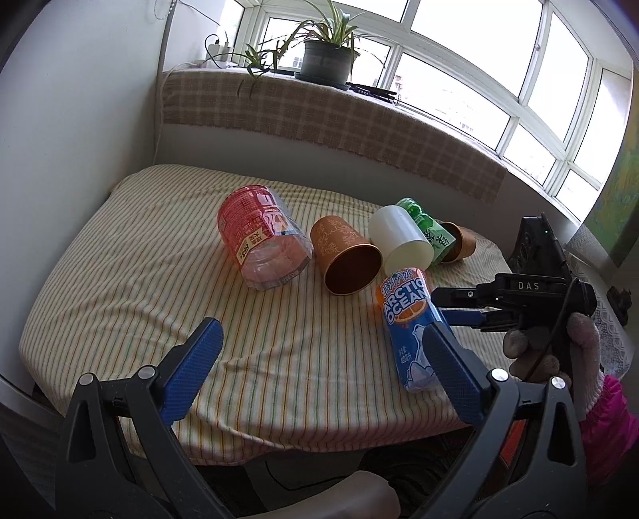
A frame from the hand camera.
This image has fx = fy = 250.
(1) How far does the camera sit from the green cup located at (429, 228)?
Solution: roughly 14.2 inches
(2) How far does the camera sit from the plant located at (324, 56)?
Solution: roughly 17.4 inches
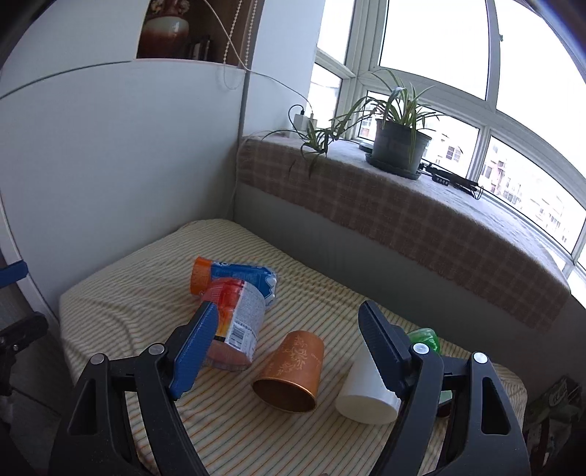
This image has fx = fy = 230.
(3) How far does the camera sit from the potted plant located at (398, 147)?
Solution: roughly 16.6 inches
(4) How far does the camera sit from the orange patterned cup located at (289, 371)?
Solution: roughly 7.5 inches
